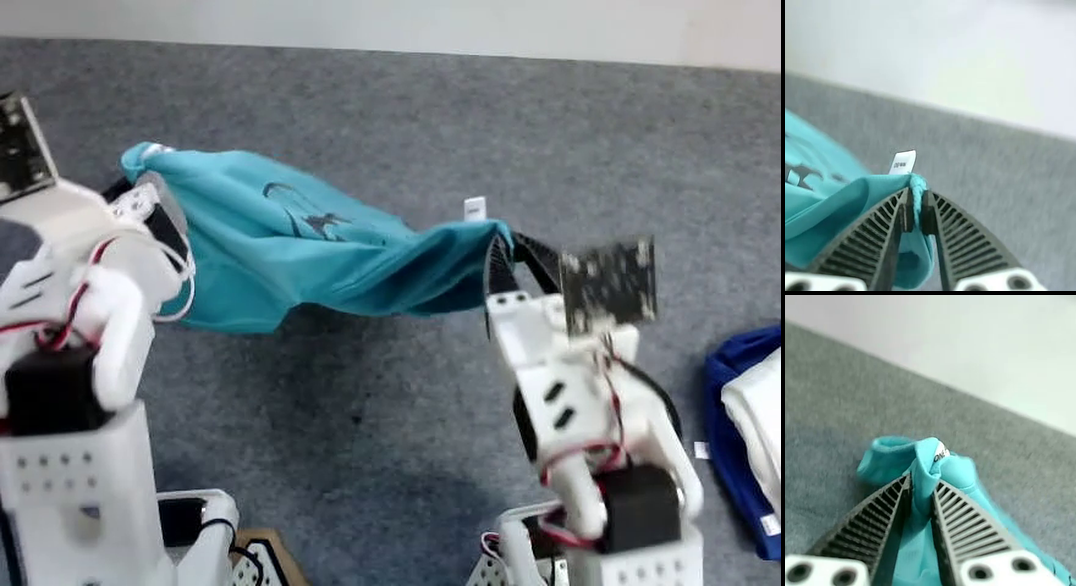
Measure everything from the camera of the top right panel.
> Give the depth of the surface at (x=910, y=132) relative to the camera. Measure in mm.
Around 483 millimeters
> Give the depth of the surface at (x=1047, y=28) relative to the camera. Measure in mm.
Around 392 millimeters
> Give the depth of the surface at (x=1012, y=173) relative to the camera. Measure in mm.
Around 425 millimeters
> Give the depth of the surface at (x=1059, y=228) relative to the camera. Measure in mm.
Around 358 millimeters
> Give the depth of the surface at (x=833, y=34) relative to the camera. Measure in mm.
Around 495 millimeters
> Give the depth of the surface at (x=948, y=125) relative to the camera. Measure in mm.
Around 503 millimeters
